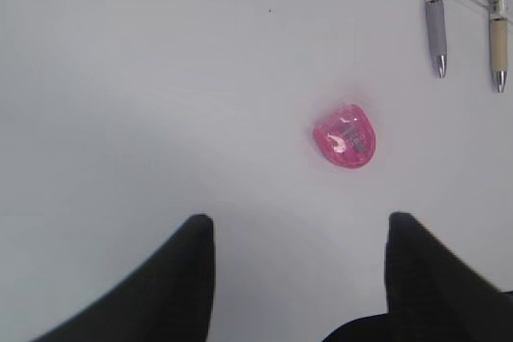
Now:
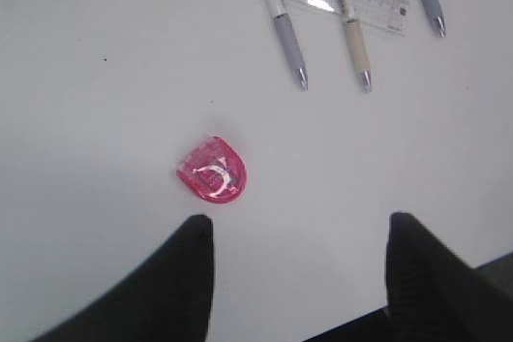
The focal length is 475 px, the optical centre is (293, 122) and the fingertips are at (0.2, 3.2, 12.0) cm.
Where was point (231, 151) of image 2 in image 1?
[365, 120]
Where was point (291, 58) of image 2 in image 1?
[435, 44]
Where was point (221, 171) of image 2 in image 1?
[353, 139]
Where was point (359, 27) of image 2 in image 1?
[506, 27]
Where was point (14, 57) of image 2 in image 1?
out of view
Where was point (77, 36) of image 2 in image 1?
out of view
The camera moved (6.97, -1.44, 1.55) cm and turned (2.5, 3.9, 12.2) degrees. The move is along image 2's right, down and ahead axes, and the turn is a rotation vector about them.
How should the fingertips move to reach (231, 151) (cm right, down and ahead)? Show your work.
In image 1: (365, 120)
Lens distortion: small
With the camera's turn undone = (365, 120) rotated by (-2.5, -3.9, -12.2) degrees = (333, 129)
Parallax in x = 333 - 231 = 102 px
Pixels from centre = 333 - 293 = 40 px
Depth = (focal length · move right - pixels from centre · move ahead) / parallax = (475 · 6.97 - 40 · 1.55) / 102 = (3310.75 - 62) / 102 = 3248.75 / 102 = 31.9 cm
Right of the camera = (x - centre x) · depth / focal length = (231 - 293) · 31.9 / 475 = -4.2 cm
Down from the camera = (y - centre y) · depth / focal length = (151 - 122) · 31.9 / 475 = 1.9 cm
Offset = (right, down, depth) - fingertips = (-4.2, 1.9, 31.9) - (0.2, 3.2, 12.0) = (-4.4, -1.3, 19.9) cm
Between the fingers? no
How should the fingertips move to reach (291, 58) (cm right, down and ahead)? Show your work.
In image 1: (435, 44)
Lens distortion: small
With the camera's turn undone = (435, 44) rotated by (-2.5, -3.9, -12.2) degrees = (383, 42)
Parallax in x = 383 - 291 = 92 px
Pixels from centre = 383 - 293 = 90 px
Depth = (focal length · move right - pixels from centre · move ahead) / parallax = (475 · 6.97 - 90 · 1.55) / 92 = (3310.75 - 139.5) / 92 = 3171.25 / 92 = 34.5 cm
Right of the camera = (x - centre x) · depth / focal length = (291 - 293) · 34.5 / 475 = -0.1 cm
Down from the camera = (y - centre y) · depth / focal length = (58 - 122) · 34.5 / 475 = -4.6 cm
Offset = (right, down, depth) - fingertips = (-0.1, -4.6, 34.5) - (0.2, 3.2, 12.0) = (-0.3, -7.8, 22.5) cm
Between the fingers? no
